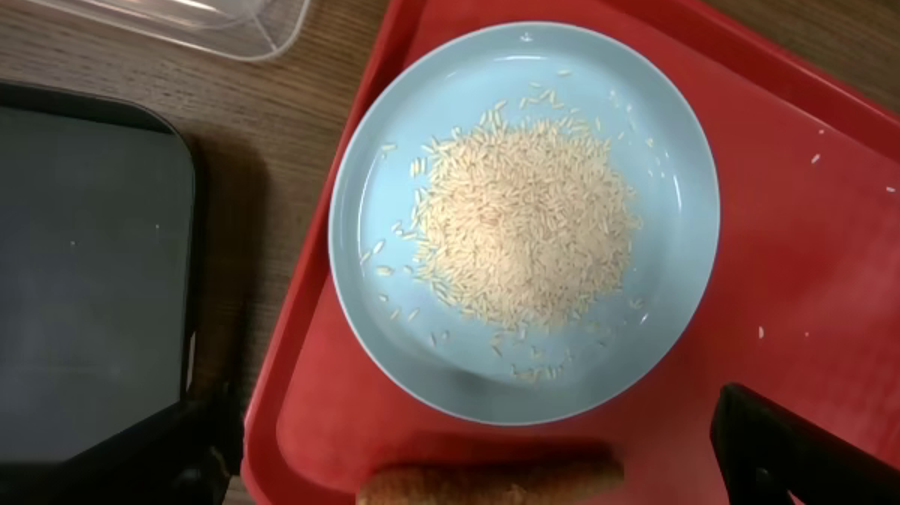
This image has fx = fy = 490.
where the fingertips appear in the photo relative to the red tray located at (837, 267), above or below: below
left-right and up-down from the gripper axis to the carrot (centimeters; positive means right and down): 4.2, 15.4
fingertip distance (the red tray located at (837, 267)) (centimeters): 28.5
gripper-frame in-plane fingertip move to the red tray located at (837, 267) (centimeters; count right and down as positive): 21.2, 7.0
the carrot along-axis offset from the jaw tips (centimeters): 10.0
